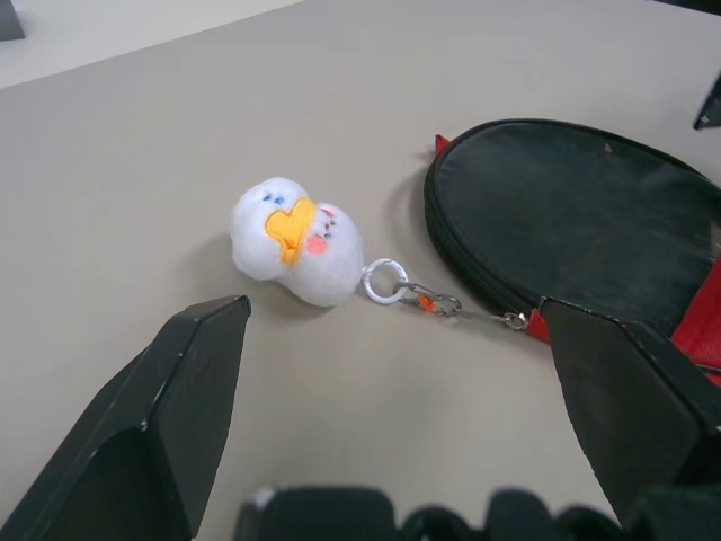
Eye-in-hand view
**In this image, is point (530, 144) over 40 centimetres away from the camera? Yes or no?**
No

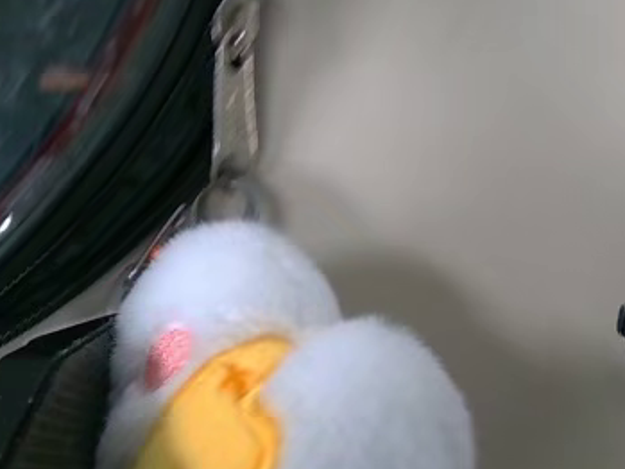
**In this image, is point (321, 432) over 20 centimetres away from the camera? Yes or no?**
No

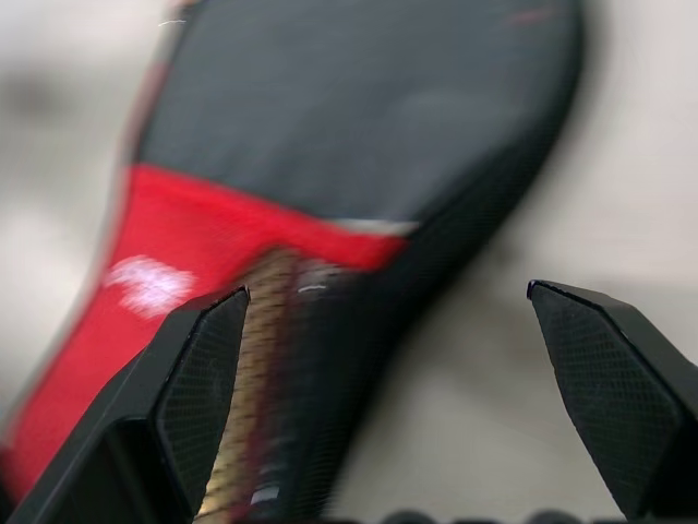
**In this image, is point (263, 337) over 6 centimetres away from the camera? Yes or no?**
Yes

